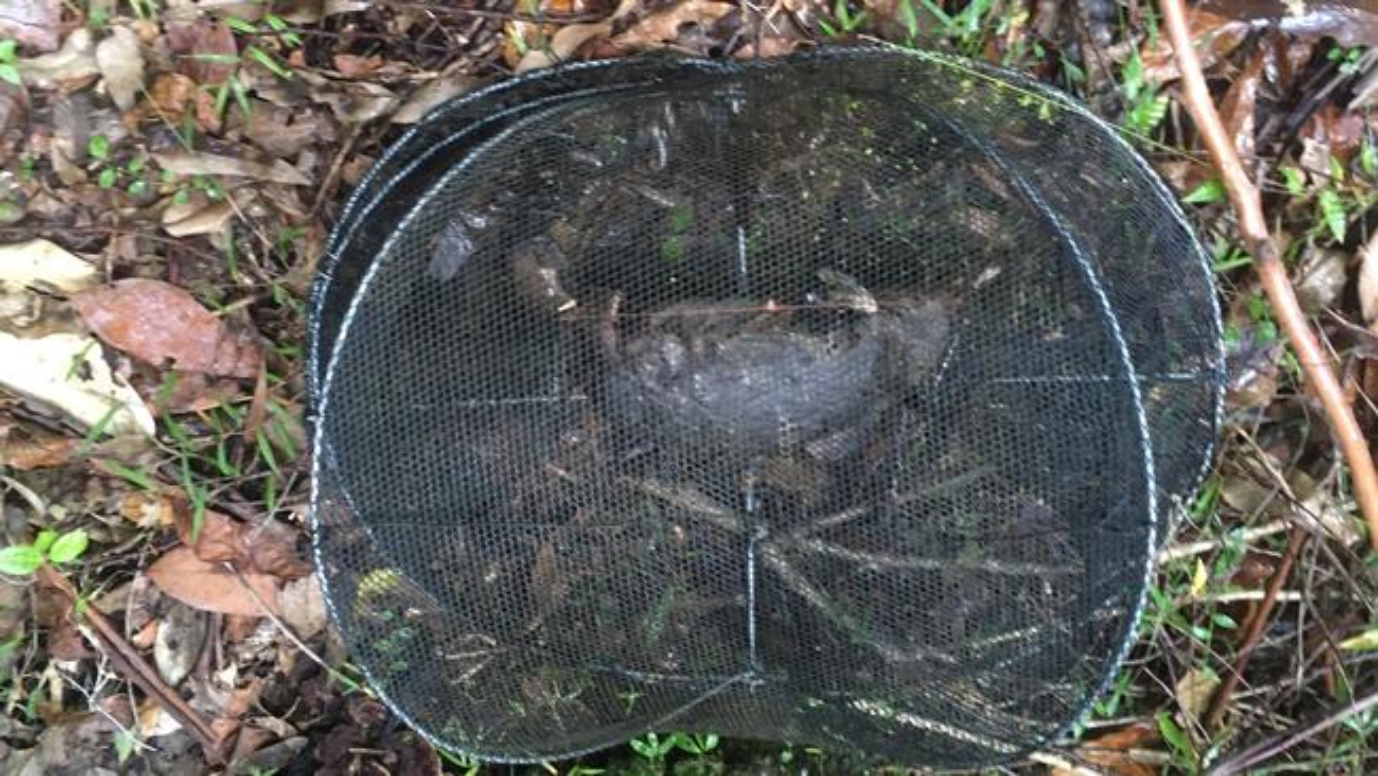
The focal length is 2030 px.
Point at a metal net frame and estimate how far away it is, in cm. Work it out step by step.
Position in the image: (753, 406)
Edges: (314, 450), (1217, 367)
Span in the image = √((1217 - 314)² + (450 - 367)²) = 907 px
Real span ≈ 55.1 cm
Distance = focal length · real span / span in the image = 2030 · 55.1 / 907 = 123.3 cm
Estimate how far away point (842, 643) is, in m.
1.241
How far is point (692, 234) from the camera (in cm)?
121.6
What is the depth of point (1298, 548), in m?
1.369
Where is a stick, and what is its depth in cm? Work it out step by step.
Position in the image: (1256, 630)
Edges: (1207, 728), (1304, 528)
Span in the image = √((1304 - 1207)² + (728 - 528)²) = 222 px
Real span ≈ 15.0 cm
Distance = focal length · real span / span in the image = 2030 · 15.0 / 222 = 137.2 cm
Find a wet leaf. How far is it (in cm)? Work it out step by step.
Position in the image: (168, 327)
Edges: (75, 295), (257, 361)
Span in the image = √((257 - 75)² + (361 - 295)²) = 194 px
Real span ≈ 12.7 cm
Distance = focal length · real span / span in the image = 2030 · 12.7 / 194 = 132.9 cm
